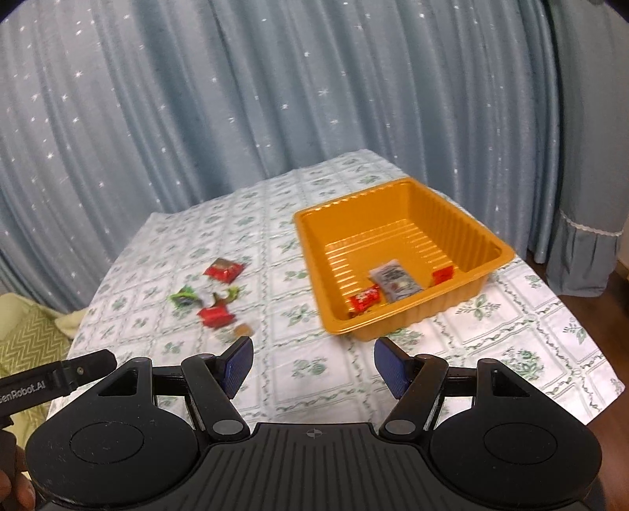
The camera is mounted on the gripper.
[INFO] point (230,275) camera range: 484 mm
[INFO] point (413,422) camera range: 58 mm
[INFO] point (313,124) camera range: 860 mm
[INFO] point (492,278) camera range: 325 mm
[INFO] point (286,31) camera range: 677 mm
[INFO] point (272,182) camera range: 845 mm
